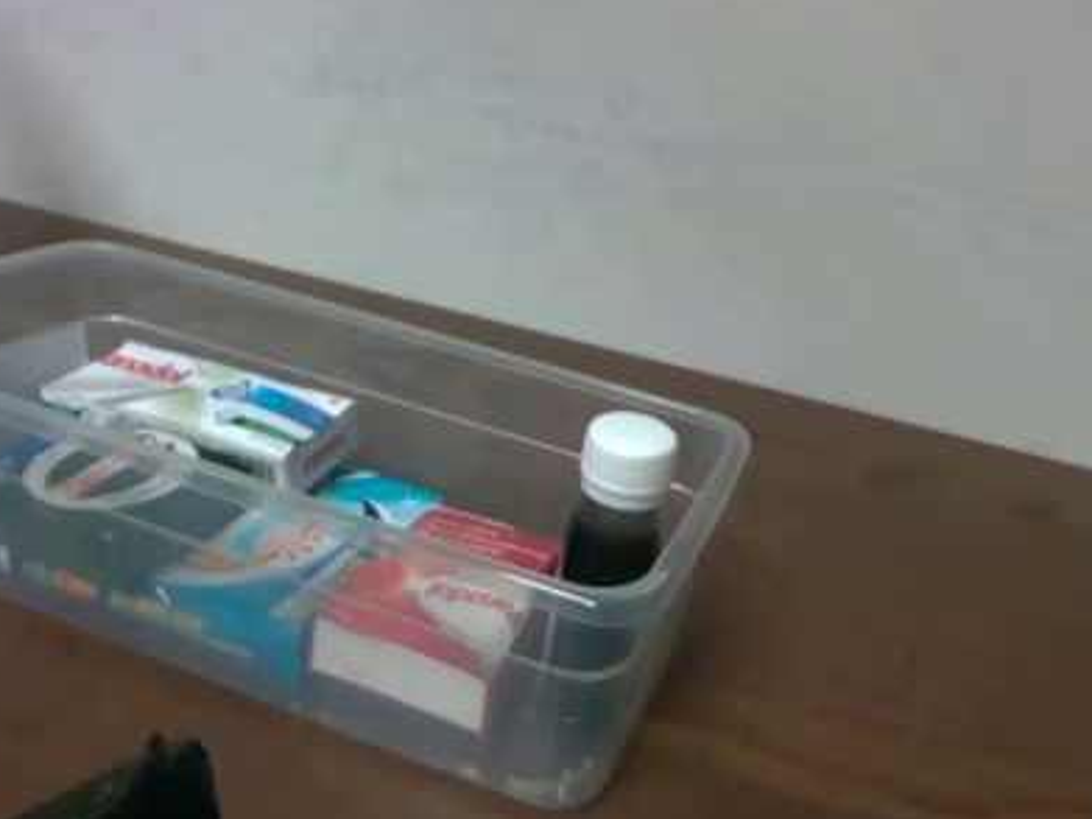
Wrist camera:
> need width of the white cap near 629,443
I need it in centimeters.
2.7 cm
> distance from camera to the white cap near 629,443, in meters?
0.281 m
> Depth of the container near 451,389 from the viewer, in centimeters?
37.1 cm
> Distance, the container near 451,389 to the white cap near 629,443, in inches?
4.8 in
